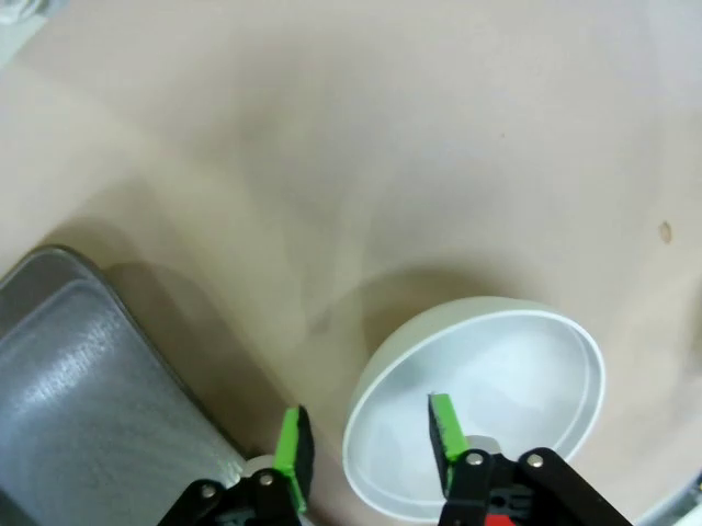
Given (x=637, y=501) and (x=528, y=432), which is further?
(x=637, y=501)

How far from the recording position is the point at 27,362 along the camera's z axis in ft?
0.518

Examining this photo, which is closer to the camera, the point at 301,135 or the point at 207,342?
the point at 301,135

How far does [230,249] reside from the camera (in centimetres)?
15.4

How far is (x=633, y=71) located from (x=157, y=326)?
255 millimetres

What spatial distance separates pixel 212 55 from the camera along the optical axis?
0.127 metres

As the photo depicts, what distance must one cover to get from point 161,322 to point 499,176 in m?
0.158

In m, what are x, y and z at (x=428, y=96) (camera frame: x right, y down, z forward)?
(0.030, -0.066, 0.141)

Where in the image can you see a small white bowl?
(505, 373)

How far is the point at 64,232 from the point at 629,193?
266 mm

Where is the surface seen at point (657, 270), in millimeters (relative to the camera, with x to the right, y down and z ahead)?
(175, 0, 180)

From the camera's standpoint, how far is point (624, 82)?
0.468ft

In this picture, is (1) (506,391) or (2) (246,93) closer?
(2) (246,93)

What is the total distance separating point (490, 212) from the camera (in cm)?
15.9

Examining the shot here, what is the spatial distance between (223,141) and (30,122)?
3.73 inches

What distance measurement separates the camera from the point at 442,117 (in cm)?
14.4

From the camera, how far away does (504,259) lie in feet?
0.547

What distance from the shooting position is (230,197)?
5.77 inches
